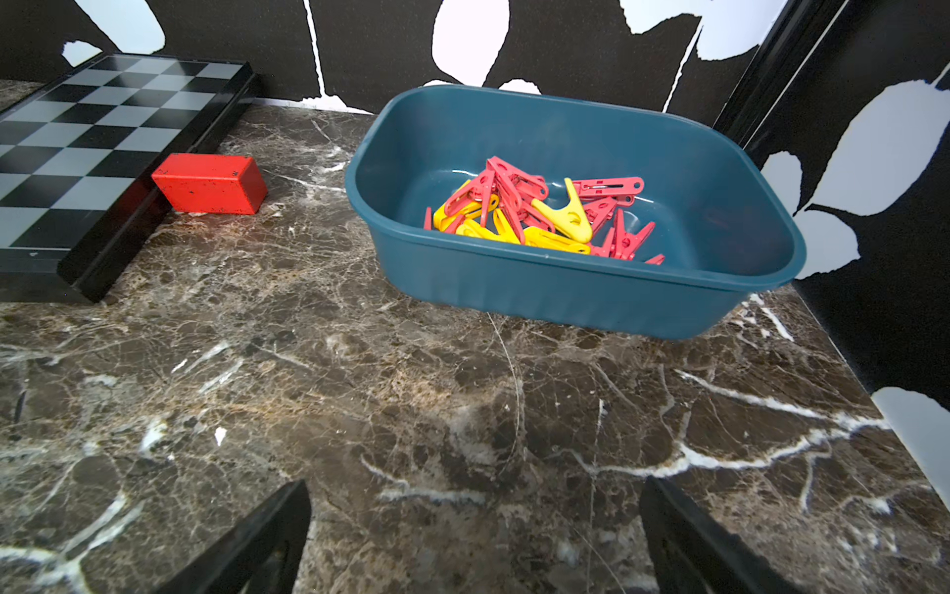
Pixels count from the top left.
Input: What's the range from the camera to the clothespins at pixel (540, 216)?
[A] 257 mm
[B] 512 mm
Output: A
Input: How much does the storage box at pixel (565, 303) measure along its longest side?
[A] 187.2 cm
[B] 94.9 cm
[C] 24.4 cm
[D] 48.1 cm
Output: C
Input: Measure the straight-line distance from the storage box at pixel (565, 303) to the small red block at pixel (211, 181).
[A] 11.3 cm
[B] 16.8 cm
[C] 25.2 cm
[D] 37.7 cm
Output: C
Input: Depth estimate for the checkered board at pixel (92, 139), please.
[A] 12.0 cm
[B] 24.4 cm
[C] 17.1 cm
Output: B
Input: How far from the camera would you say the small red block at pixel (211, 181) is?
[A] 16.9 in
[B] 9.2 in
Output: B
